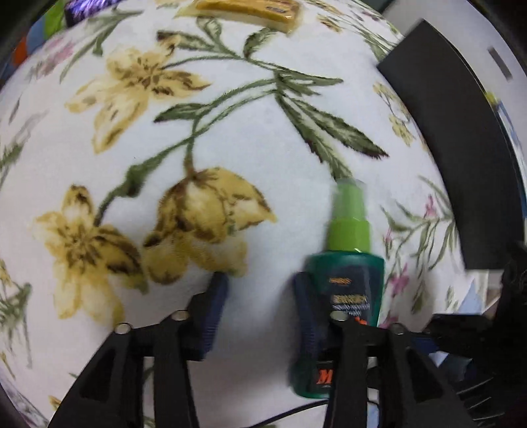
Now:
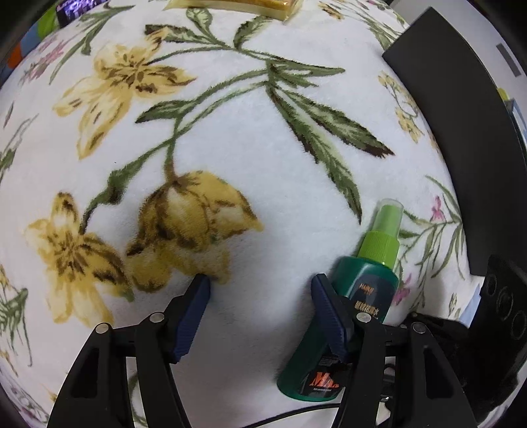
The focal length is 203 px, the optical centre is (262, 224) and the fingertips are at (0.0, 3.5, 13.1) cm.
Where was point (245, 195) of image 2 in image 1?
[260, 190]
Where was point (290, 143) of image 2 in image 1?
[298, 144]
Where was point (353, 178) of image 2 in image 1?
[353, 177]
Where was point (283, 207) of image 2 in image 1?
[294, 201]
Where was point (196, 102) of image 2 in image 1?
[212, 106]
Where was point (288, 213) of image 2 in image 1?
[299, 206]
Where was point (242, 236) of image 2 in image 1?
[258, 227]
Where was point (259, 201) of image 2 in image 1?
[273, 195]
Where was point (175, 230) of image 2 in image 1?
[193, 221]
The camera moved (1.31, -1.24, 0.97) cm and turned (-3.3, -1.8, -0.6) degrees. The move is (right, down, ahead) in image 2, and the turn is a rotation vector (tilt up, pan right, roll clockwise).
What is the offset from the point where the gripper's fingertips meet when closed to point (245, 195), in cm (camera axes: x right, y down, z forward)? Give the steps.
Match in image 1: (260, 190)
Lens distortion: small
With the camera's turn undone = (260, 190) rotated by (3.3, 1.8, 0.6) degrees = (267, 178)
Shift in x = 267 − 245 = 22 px
Pixels from centre = 267 − 262 = 5 px
Depth = (focal length × move right − pixels from centre × move ahead) / shift = (203 × 1.31 − 5 × 0.97) / 22 = (265.93 − 4.85) / 22 = 261.08 / 22 = 11.9 cm
Right of the camera = (x − centre x) × depth / focal length = (245 − 262) × 11.9 / 203 = -1.0 cm
Down from the camera = (y − centre y) × depth / focal length = (195 − 224) × 11.9 / 203 = -1.7 cm
From the fingertips = (right, down, depth) − fingertips = (-1.0, -1.7, 11.9) − (0.0, 3.5, 13.1) = (-1.0, -5.2, -1.2) cm
Is that point where the fingertips would close? no
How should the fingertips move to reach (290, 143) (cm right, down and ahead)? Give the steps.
Match in image 1: (298, 144)
Lens distortion: small
With the camera's turn undone = (298, 144) rotated by (3.3, 1.8, 0.6) degrees = (307, 130)
Shift in x = 307 − 290 = 17 px
Pixels from centre = 307 − 262 = 45 px
Depth = (focal length × move right − pixels from centre × move ahead) / shift = (203 × 1.31 − 45 × 0.97) / 17 = (265.93 − 43.65) / 17 = 222.28 / 17 = 13.1 cm
Right of the camera ≈ 1.9 cm
Down from the camera ≈ -5.6 cm
From the fingertips = (right, down, depth) − fingertips = (1.9, -5.6, 13.1) − (0.0, 3.5, 13.1) = (1.9, -9.1, 0.0) cm
Is that point where the fingertips would close? no
